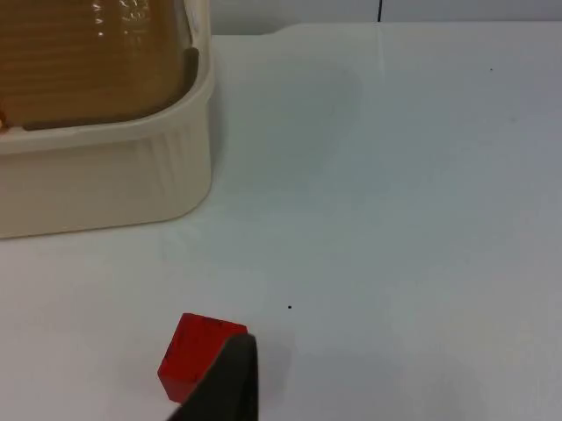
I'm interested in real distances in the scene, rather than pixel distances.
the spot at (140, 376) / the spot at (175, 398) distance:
4.0 cm
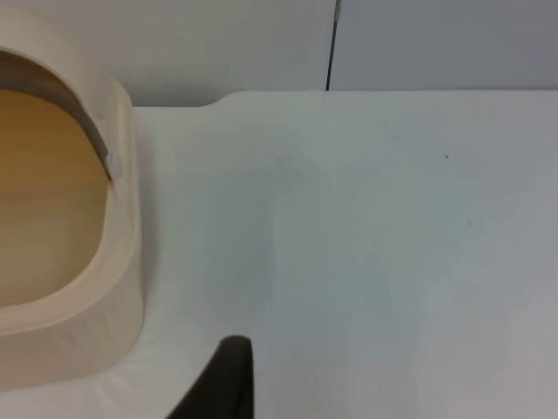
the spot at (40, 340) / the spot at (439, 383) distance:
32.1 cm
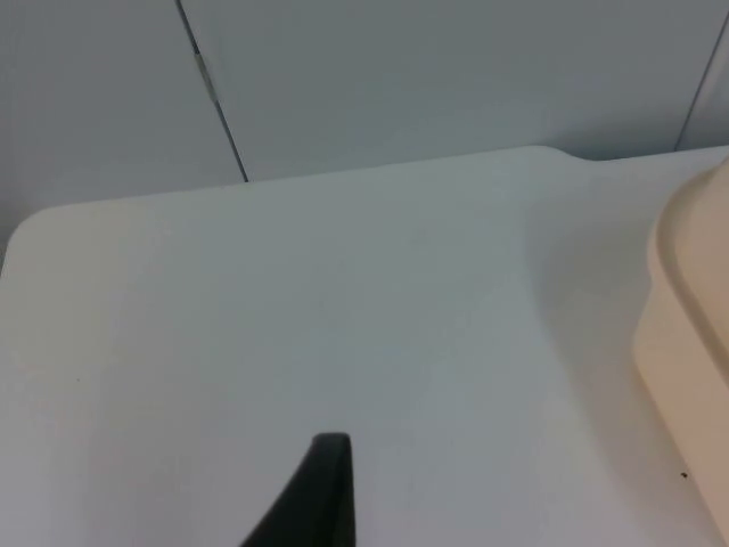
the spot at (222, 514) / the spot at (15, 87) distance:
34.7 cm
